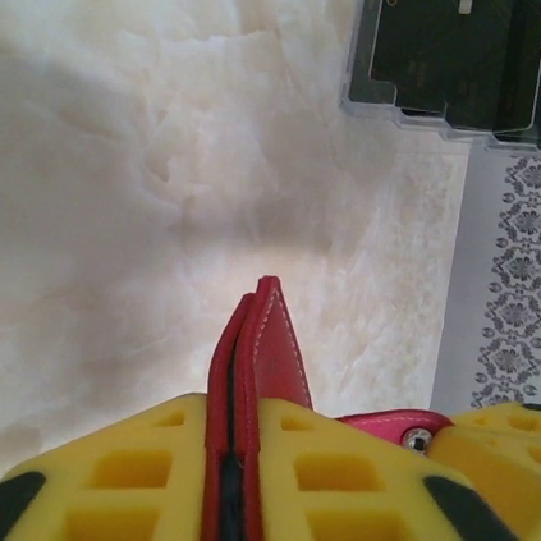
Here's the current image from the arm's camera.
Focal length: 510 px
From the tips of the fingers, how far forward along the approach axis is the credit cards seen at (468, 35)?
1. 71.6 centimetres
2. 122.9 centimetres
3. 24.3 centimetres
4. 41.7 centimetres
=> 3
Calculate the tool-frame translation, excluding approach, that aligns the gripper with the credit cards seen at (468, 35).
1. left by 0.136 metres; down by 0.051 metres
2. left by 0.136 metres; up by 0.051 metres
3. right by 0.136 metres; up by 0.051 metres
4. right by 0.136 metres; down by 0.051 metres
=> 3
